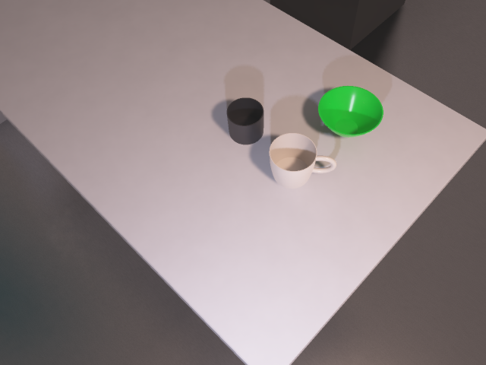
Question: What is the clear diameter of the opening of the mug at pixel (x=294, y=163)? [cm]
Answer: 8.6 cm

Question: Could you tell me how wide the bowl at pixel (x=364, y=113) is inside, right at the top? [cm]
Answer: 12.3 cm

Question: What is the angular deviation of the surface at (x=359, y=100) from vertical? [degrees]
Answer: 33 degrees

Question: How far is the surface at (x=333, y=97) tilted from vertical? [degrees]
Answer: 31 degrees

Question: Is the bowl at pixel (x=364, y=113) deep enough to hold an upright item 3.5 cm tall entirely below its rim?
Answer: yes

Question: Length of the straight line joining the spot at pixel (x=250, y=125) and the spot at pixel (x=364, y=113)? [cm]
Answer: 24.5 cm

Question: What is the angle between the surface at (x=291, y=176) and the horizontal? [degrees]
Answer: 87 degrees

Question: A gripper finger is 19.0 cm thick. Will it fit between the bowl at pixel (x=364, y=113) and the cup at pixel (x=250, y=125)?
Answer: no

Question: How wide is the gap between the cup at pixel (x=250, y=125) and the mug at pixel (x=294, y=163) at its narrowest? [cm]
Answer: 6.0 cm

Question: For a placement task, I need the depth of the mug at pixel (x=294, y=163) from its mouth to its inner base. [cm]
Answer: 6.9 cm

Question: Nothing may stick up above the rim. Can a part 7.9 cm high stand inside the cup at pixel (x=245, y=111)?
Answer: no

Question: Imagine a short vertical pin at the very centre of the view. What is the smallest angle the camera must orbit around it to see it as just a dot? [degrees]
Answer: 32 degrees

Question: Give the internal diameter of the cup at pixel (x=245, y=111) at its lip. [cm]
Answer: 7.1 cm

